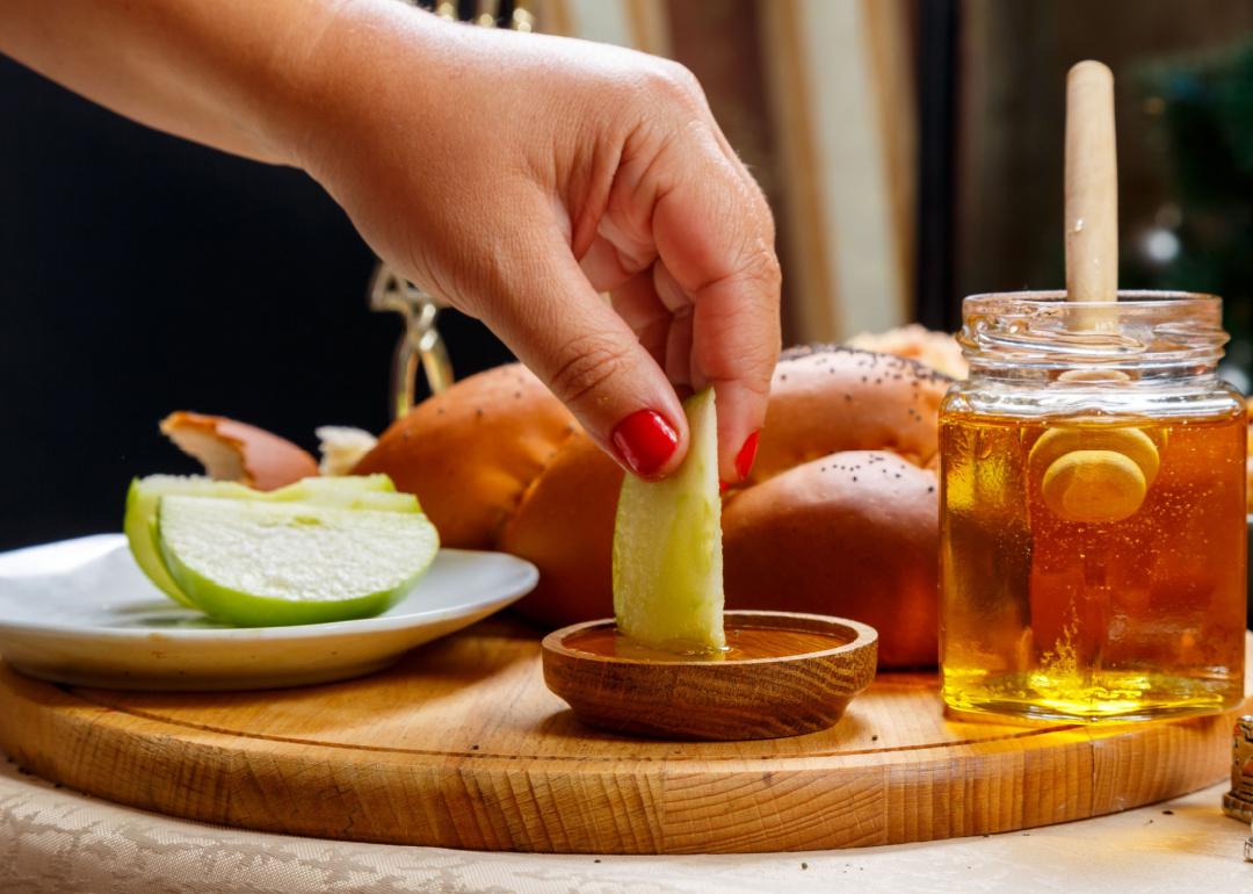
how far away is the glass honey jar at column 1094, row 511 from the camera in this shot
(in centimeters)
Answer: roughly 47.7 cm
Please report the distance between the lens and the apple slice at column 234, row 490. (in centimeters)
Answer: roughly 59.6 cm
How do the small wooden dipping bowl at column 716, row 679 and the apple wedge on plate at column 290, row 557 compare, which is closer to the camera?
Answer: the small wooden dipping bowl
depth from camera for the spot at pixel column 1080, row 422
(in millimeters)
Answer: roughly 478 mm
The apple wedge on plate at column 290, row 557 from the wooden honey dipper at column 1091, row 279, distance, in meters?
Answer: roughly 0.210 m
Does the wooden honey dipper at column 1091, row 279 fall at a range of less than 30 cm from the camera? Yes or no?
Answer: no
